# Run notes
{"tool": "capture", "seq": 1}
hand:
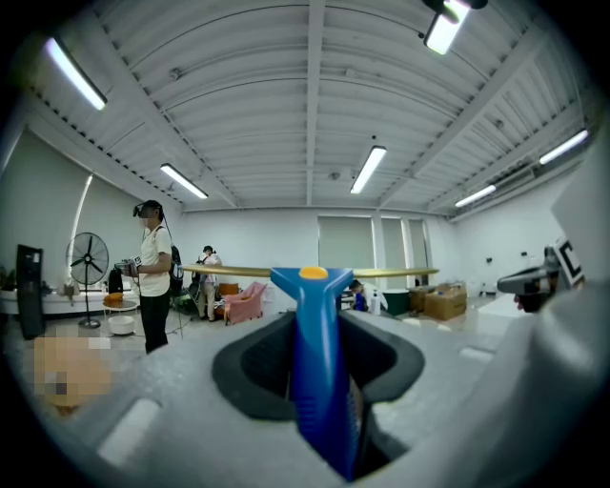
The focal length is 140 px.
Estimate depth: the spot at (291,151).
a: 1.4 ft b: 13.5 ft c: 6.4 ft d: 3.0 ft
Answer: c
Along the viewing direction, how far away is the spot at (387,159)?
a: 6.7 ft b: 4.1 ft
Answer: a
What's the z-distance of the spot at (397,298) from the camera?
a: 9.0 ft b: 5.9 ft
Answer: a
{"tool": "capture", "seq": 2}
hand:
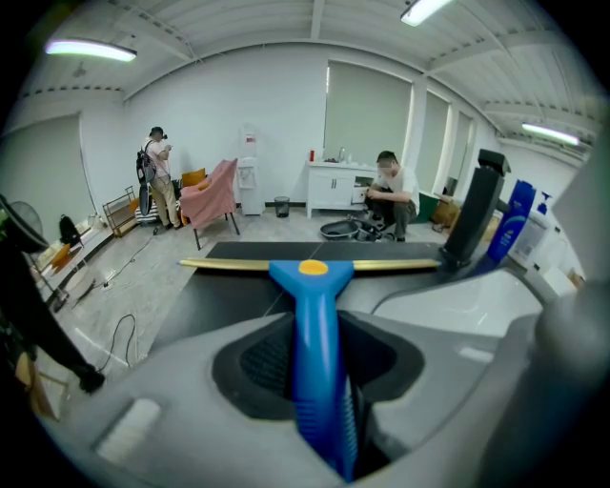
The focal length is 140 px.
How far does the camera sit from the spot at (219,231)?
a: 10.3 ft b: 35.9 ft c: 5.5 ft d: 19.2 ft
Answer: c
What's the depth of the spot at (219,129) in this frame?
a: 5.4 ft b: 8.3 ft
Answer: a
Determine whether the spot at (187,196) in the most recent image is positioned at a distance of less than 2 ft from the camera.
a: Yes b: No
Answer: b
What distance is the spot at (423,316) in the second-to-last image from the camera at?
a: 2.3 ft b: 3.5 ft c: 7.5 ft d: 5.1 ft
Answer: c
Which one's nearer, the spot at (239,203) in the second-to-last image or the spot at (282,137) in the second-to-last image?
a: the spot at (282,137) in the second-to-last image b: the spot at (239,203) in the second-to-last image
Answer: a
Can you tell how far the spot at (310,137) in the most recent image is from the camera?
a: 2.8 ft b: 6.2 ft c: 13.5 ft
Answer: b
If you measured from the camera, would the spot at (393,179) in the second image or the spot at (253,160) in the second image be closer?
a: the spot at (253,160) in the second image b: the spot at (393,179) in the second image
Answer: b
